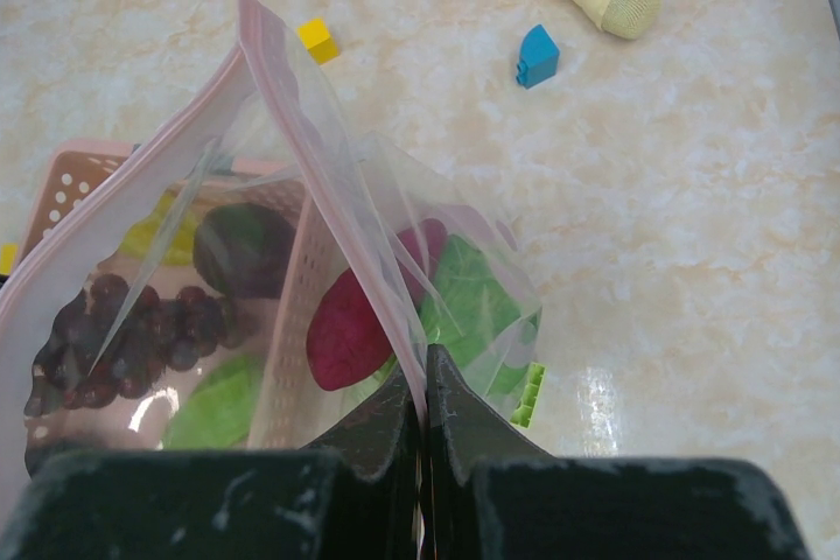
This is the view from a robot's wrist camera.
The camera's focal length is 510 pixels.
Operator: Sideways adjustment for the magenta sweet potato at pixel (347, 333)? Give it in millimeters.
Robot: left by 44 mm
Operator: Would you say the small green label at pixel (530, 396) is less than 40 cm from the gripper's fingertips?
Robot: yep
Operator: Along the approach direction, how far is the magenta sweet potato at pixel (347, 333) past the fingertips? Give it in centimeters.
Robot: 6.9 cm
